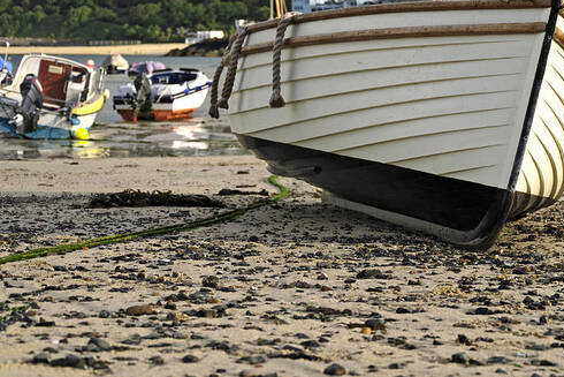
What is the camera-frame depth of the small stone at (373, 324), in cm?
518.8
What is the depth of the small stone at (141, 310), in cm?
537.1
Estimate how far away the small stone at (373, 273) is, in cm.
660.5
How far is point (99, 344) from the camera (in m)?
4.625
